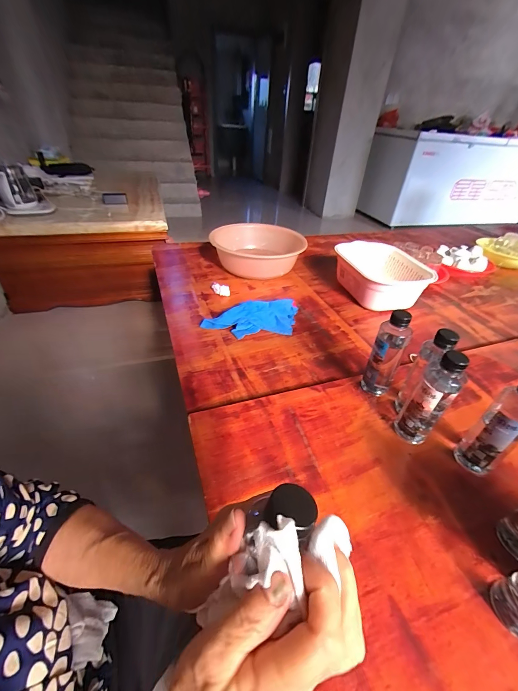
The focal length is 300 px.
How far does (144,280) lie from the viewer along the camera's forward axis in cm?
173.5

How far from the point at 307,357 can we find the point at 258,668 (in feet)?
1.863

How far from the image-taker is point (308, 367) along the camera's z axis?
0.668m

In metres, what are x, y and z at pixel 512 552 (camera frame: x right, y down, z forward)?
(0.329, 0.268, 0.384)

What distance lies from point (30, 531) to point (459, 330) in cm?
97.3

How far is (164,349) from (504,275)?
69.79 inches

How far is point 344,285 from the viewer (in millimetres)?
952

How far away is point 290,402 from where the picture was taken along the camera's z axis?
0.558 metres

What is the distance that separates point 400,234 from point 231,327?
123.8 centimetres

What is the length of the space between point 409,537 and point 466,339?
603 mm

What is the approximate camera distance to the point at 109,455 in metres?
1.048

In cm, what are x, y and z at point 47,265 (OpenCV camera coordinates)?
(-111.6, -42.0, 155.8)

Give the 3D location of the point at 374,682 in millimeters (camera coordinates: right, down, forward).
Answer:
(113, 330, 289)

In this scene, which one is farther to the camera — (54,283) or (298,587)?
(54,283)

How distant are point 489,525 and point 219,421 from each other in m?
0.417

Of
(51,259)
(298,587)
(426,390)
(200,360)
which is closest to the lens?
(298,587)

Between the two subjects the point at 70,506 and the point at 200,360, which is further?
the point at 200,360

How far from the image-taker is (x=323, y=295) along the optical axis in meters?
0.946

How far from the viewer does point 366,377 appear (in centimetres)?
57.6

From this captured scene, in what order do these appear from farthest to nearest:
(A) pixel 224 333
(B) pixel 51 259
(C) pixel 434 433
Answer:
(B) pixel 51 259
(A) pixel 224 333
(C) pixel 434 433

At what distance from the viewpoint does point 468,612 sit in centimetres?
33.4

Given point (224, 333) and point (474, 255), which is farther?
point (474, 255)

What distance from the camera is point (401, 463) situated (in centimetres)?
47.5
